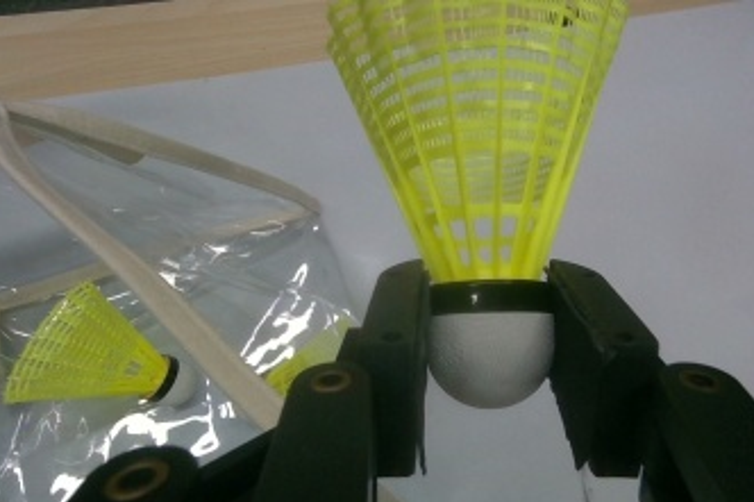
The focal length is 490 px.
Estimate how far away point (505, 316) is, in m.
0.092
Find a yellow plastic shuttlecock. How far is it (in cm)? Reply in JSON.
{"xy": [89, 357], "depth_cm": 24.9}
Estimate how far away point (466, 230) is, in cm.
9.5
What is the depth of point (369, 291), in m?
0.345
